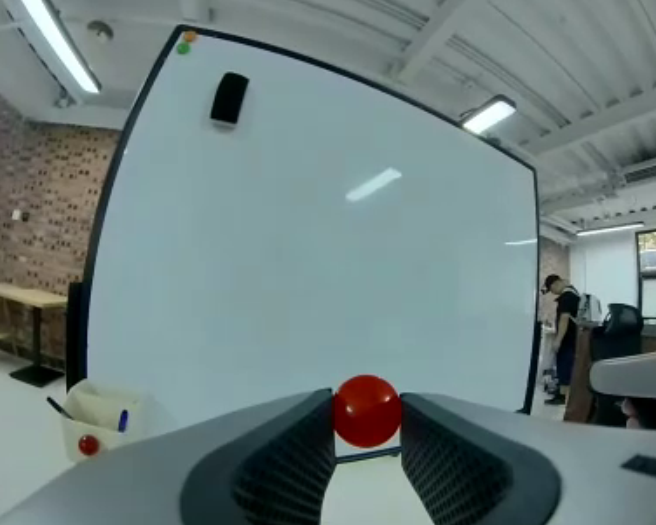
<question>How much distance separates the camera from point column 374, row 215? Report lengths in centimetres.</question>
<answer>~56.8 cm.</answer>
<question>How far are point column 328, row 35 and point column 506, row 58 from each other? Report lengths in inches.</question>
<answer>~53.0 in.</answer>
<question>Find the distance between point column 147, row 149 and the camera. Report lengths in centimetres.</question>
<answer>~43.6 cm.</answer>
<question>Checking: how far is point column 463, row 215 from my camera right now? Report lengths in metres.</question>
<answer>~0.653 m.</answer>
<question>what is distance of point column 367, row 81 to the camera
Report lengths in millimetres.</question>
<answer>~589 mm.</answer>
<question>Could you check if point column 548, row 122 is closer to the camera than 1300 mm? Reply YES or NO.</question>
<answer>NO.</answer>
